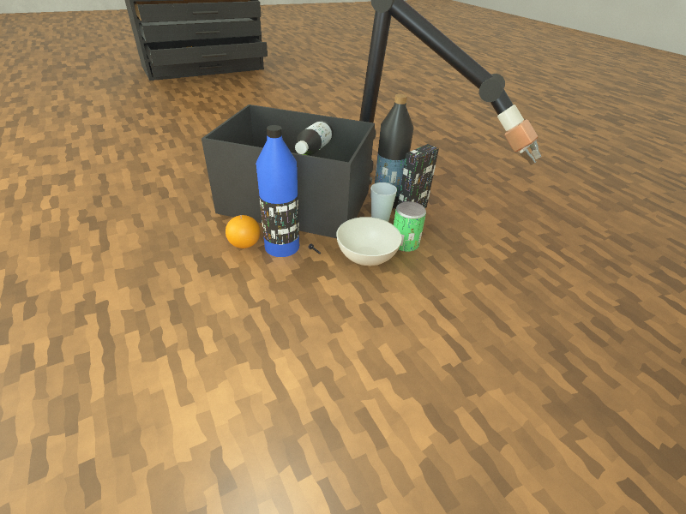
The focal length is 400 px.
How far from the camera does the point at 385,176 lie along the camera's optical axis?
1122 millimetres

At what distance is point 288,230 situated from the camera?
0.95 meters

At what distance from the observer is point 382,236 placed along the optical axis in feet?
3.40

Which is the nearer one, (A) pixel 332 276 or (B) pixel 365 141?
(A) pixel 332 276

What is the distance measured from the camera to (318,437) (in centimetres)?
65.2

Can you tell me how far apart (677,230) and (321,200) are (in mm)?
1035

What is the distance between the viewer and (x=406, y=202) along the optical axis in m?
1.01

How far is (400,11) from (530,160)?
51.6cm

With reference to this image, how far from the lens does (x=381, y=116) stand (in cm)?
174.7

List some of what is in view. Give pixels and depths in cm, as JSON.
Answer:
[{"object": "cup", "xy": [381, 201], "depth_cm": 106.1}, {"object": "bottle", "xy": [314, 138], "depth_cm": 101.9}, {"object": "bowl", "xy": [369, 240], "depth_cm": 104.4}]

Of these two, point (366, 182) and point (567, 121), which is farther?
point (567, 121)

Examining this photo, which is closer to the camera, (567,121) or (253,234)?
(253,234)

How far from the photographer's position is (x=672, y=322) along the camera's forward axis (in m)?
0.88

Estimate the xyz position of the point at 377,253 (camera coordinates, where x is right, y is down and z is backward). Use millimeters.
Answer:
(88, -10, -1017)

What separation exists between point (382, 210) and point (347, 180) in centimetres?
17.3

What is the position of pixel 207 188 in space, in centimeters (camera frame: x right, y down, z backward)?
(-41.4, -20.8, -122.7)

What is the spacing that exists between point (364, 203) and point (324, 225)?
205mm

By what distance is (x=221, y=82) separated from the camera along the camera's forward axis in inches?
79.19
